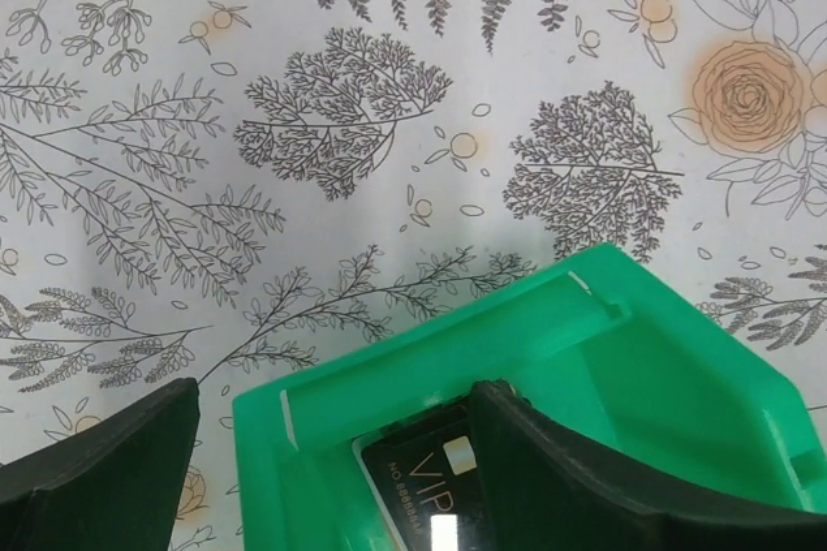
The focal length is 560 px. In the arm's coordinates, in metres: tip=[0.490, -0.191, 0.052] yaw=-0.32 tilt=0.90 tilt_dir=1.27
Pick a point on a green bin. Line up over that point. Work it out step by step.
Green bin: at (634, 352)
Spot straight below the gripper: (334, 387)
Offset right in the picture ≈ 0.082 m
Offset up in the picture ≈ 0.010 m
Picture right, in the arm's axes = (cos(yaw), sin(yaw)) = (cos(-0.32), sin(-0.32)) = (0.949, -0.315)
Picture up, in the arm's axes = (-sin(yaw), cos(yaw)) = (0.315, 0.949)
Move = offset right × picture right + offset up × picture up = 0.082 × (0.949, -0.315) + 0.010 × (0.315, 0.949) = (0.081, -0.016) m
Goal = tip + move = (0.490, -0.191) + (0.081, -0.016) = (0.571, -0.207) m
Distance to move = √(0.081² + (-0.016)²) = 0.083 m
Lined up before the move (within 0.02 m)? 0.083 ≥ 0.02, so no
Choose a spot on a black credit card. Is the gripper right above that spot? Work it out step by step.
Black credit card: at (413, 476)
Spot straight below the gripper: (334, 387)
Offset right in the picture ≈ 0.025 m
Offset up in the picture ≈ -0.031 m
Picture right, in the arm's axes = (cos(yaw), sin(yaw)) = (cos(-0.32), sin(-0.32)) = (0.949, -0.315)
Picture up, in the arm's axes = (-sin(yaw), cos(yaw)) = (0.315, 0.949)
Move = offset right × picture right + offset up × picture up = 0.025 × (0.949, -0.315) + (-0.031) × (0.315, 0.949) = (0.014, -0.037) m
Goal = tip + move = (0.490, -0.191) + (0.014, -0.037) = (0.504, -0.228) m
Distance to move = √(0.014² + (-0.037)²) = 0.040 m
Lined up (within 0.02 m)? 0.040 ≥ 0.02, so no
